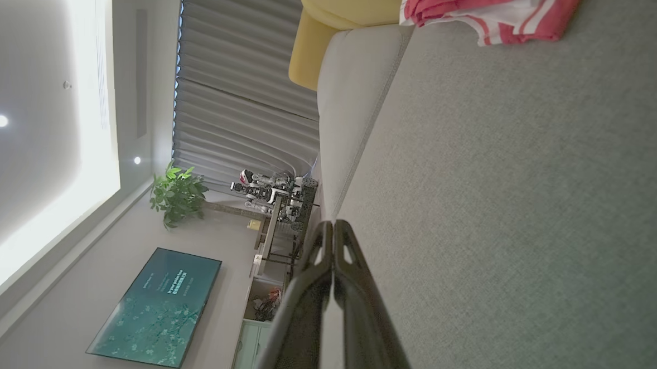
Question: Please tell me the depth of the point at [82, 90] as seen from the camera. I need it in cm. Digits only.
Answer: 245.9

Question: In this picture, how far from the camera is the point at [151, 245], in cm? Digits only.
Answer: 315.5

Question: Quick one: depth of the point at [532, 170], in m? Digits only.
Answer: 0.160

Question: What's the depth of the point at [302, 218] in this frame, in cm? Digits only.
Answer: 333.2

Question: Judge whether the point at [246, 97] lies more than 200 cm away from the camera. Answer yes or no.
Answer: Yes.

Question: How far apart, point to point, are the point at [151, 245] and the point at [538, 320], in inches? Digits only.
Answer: 148.9

